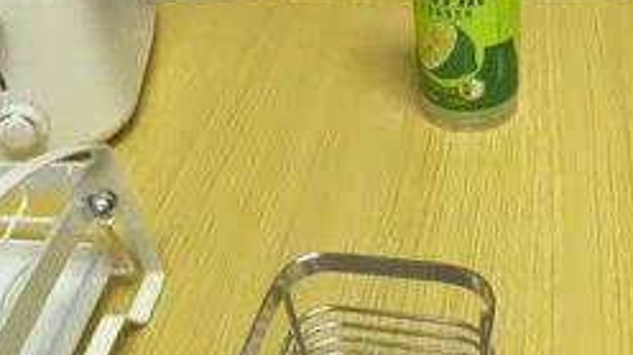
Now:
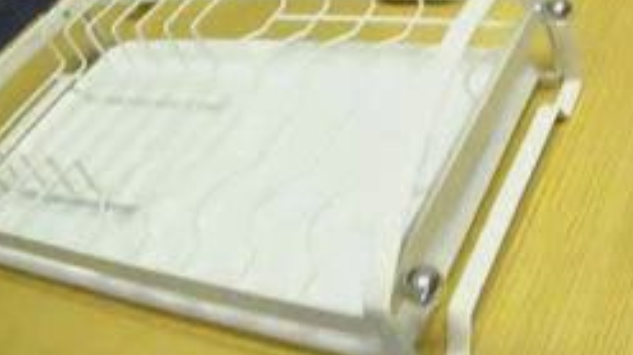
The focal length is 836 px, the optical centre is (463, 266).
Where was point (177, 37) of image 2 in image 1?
out of view
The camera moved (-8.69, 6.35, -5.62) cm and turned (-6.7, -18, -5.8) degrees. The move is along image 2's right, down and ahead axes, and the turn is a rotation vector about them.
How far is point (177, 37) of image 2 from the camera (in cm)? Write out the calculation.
Match in image 1: out of view, so can't triangulate
Depth by eye ≈ 60.0 cm
